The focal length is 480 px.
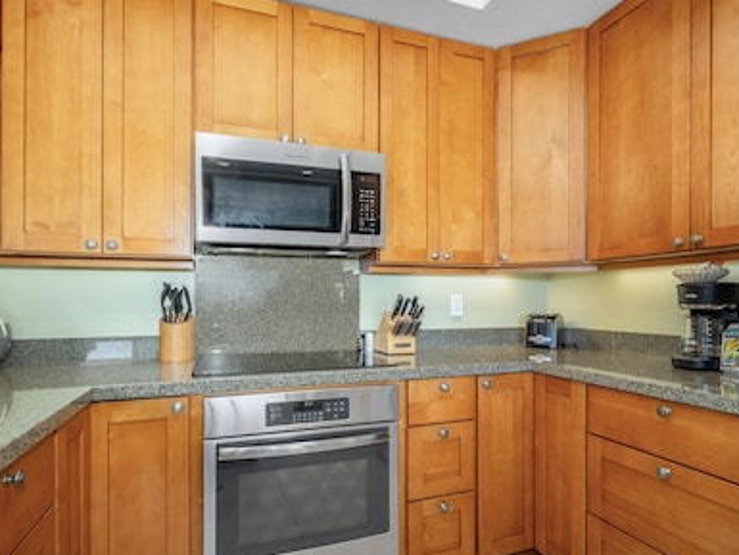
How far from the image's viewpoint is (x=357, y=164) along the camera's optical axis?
2.04 meters

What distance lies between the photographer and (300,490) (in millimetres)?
1654

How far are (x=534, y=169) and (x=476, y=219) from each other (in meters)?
0.34

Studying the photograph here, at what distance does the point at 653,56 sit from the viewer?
1893mm

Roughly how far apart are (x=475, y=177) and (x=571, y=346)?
1066 millimetres

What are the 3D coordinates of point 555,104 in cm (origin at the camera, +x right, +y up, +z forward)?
(85, 77, 225)

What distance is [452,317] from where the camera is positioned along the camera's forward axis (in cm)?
258

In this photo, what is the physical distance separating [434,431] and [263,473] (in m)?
0.67

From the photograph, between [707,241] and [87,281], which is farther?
[87,281]

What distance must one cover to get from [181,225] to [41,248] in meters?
0.46

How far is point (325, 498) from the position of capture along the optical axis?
66.5 inches

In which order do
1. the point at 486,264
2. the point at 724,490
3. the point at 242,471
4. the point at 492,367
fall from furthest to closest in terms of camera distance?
the point at 486,264
the point at 492,367
the point at 242,471
the point at 724,490

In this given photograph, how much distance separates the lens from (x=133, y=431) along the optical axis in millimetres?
1500

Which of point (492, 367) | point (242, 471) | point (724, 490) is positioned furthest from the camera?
point (492, 367)

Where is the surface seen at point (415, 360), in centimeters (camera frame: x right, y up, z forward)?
(20, -37, 208)

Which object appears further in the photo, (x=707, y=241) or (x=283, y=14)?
(x=283, y=14)

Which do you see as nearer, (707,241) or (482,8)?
(707,241)

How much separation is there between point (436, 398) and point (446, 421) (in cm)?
11

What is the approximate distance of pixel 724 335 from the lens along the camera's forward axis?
5.50ft

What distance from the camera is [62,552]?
1.20 metres

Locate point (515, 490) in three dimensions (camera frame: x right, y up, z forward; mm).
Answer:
(627, -916, 1982)

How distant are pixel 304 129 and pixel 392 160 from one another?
1.32ft

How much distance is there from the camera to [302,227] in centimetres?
194
